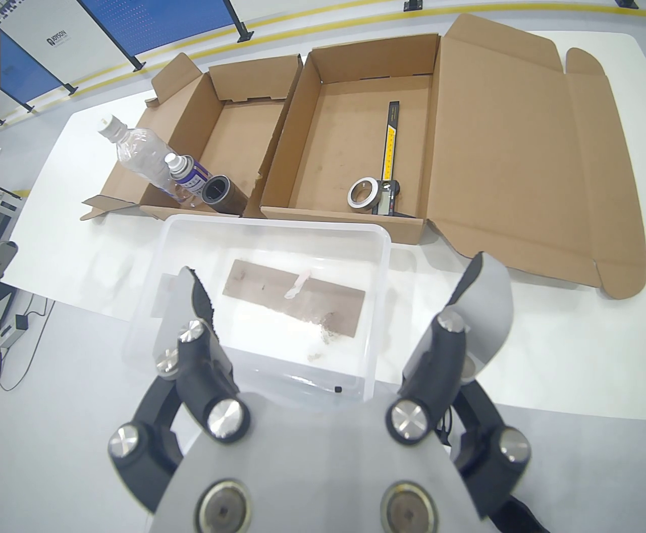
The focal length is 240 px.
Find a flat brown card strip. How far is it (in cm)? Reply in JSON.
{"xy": [296, 297], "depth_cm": 34.1}
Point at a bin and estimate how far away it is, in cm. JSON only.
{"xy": [278, 223], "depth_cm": 28.7}
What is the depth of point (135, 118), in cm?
61.7
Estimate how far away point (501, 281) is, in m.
0.09
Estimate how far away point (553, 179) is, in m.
0.28
